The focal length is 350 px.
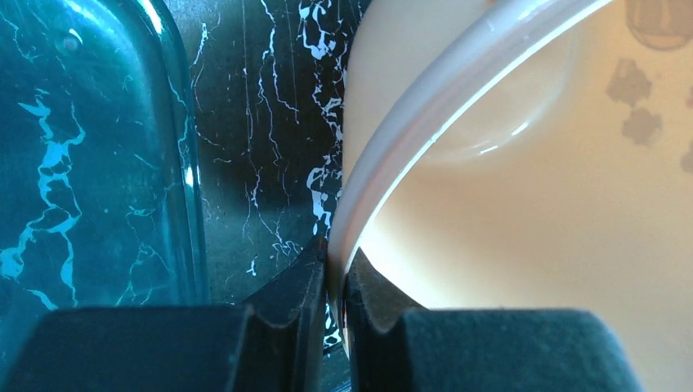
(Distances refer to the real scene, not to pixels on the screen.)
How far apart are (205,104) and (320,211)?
142 mm

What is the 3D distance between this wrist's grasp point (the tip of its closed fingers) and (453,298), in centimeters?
6.5

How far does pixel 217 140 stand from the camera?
26.2cm

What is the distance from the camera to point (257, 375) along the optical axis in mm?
40

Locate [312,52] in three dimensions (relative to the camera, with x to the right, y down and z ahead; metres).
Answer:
(-0.022, -0.119, 0.284)

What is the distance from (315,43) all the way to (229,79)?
77 mm

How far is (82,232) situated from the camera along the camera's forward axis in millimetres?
229

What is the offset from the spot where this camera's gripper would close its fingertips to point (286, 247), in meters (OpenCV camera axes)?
(-0.048, 0.027, 0.179)

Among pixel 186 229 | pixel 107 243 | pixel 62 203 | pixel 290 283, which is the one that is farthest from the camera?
pixel 186 229

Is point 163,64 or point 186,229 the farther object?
point 186,229

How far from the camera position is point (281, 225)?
31.9 cm

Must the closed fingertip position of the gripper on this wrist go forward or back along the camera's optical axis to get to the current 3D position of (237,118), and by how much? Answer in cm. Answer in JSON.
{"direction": "forward", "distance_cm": 11.6}

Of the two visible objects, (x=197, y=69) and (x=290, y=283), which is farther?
(x=197, y=69)

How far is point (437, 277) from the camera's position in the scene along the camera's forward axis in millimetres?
163

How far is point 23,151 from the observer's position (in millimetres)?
200

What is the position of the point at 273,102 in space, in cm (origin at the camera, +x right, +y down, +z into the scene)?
(-5.3, -7.6, 27.8)

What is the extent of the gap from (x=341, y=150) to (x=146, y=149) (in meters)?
0.16

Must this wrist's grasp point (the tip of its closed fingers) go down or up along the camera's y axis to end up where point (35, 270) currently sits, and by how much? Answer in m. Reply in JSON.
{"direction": "down", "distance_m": 0.027}

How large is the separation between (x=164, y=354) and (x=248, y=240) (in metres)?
0.28

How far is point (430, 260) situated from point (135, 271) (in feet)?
0.70

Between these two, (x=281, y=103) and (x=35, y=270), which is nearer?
(x=35, y=270)

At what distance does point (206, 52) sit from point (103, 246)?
0.15 metres

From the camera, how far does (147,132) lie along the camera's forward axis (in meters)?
0.23

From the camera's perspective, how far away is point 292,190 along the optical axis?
31.4 centimetres

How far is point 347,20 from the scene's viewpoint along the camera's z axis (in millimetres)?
293

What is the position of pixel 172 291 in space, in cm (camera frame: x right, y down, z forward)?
(-13.2, 7.2, 27.7)

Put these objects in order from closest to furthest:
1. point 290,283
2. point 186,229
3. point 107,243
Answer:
1. point 290,283
2. point 107,243
3. point 186,229
